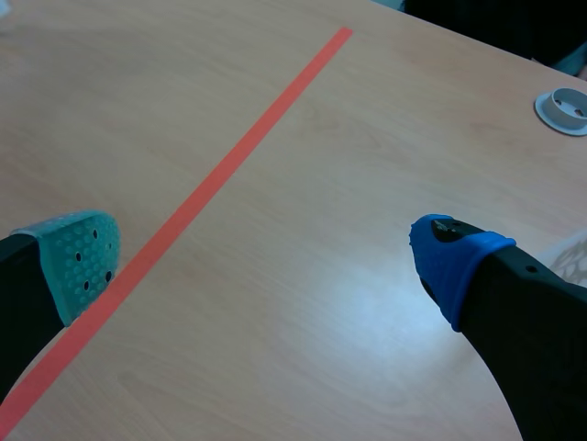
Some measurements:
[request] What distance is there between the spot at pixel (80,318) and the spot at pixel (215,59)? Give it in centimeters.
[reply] 36.1cm.
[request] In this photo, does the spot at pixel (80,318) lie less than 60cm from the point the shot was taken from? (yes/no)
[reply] Yes.
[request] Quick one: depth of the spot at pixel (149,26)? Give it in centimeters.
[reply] 51.1cm.
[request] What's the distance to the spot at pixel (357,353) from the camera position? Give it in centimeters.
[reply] 30.6cm.
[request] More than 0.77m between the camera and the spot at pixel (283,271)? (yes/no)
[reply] No.
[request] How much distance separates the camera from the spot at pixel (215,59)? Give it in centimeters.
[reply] 48.6cm.
